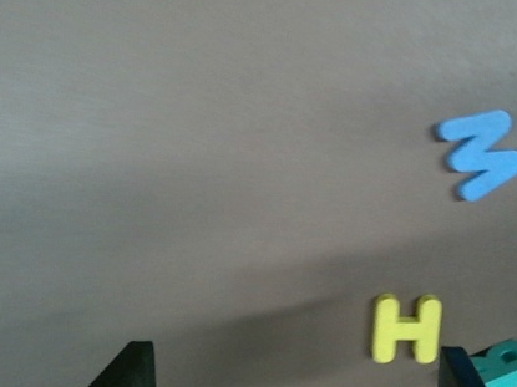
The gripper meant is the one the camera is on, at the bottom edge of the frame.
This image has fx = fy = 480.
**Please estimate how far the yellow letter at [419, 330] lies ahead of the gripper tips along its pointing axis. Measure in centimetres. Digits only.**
6.1

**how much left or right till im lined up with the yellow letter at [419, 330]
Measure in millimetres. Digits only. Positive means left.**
-53

